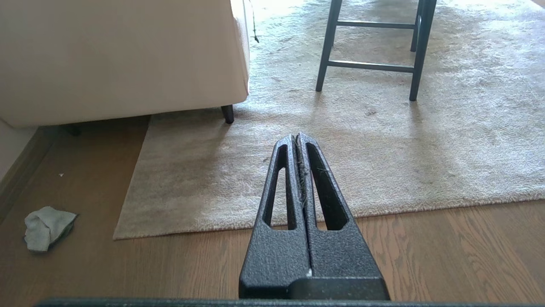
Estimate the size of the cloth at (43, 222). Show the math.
Physical size: about 11.1 cm
Edges: (33, 211), (58, 238)
Size in the image = sqrt((58 - 33)^2 + (238 - 211)^2) = 37 px
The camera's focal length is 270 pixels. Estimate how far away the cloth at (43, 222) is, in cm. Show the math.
Depth = focal length * physical size / size in the image = 270 * 11.1 / 37 = 81.0 cm
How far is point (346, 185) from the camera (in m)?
0.846
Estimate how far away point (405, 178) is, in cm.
84.4
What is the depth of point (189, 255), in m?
0.763
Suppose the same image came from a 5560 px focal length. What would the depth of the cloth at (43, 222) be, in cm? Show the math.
Depth = focal length * physical size / size in the image = 5560 * 11.1 / 37 = 1668.0 cm
